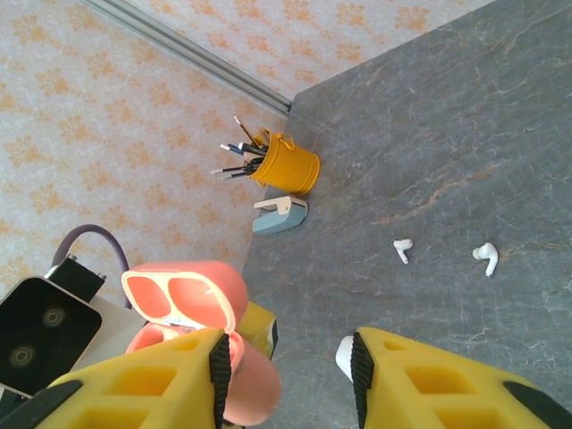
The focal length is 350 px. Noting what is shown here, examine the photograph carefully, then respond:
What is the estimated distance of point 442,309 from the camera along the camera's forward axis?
38.1 centimetres

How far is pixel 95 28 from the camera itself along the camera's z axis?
27.23 inches

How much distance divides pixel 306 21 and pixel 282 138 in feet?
0.677

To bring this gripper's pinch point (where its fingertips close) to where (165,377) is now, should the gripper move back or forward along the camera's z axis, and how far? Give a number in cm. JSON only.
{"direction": "back", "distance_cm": 2.3}

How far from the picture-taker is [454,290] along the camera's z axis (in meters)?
0.378

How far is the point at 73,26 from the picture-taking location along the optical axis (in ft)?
2.205

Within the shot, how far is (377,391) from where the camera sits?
7.1 centimetres

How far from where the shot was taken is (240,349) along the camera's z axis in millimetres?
98

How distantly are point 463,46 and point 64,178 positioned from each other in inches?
28.32

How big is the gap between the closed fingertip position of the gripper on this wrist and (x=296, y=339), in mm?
501

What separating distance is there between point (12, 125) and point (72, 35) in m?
0.209

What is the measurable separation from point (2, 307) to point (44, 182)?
61.9cm

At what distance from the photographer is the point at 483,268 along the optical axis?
0.359m

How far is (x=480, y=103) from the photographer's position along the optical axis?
16.76 inches

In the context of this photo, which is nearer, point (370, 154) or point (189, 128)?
point (370, 154)

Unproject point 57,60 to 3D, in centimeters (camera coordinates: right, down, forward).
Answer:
(-44.3, -28.9, 66.0)

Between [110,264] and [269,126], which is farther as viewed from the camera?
[269,126]

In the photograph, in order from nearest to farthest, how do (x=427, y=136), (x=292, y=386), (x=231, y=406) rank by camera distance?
(x=231, y=406) < (x=427, y=136) < (x=292, y=386)

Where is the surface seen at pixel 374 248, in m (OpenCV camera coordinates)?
(0.120, 0.052, 0.491)

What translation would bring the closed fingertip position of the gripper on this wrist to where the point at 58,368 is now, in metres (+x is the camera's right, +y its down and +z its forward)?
(-0.103, 0.034, 0.060)

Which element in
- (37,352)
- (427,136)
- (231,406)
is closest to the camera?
(231,406)

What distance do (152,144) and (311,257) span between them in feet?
1.419

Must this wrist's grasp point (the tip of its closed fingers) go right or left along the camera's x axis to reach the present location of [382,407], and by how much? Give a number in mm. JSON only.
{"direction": "right", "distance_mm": 18}

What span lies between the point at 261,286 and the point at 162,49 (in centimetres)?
55.6

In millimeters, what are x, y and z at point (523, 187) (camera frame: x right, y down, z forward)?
(238, -25, 353)

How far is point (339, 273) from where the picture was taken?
1.747ft

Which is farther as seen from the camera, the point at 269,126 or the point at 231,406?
the point at 269,126
